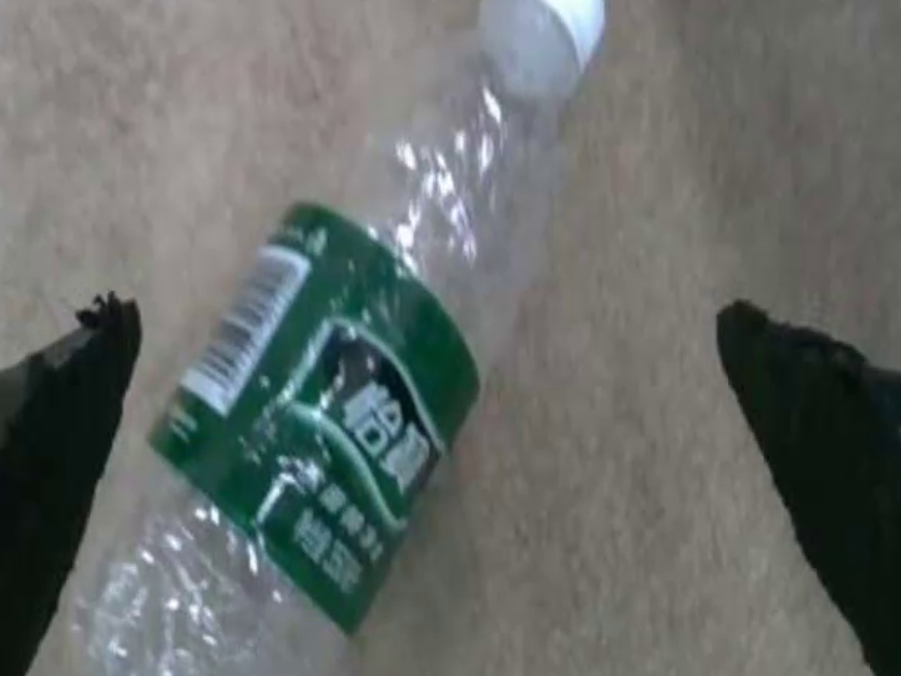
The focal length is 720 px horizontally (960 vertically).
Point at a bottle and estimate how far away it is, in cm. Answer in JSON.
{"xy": [302, 434], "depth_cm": 14.2}
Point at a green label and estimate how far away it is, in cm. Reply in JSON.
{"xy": [327, 397], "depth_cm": 14.4}
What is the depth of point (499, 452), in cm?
20.5
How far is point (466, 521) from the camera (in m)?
0.20
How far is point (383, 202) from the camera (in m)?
0.16
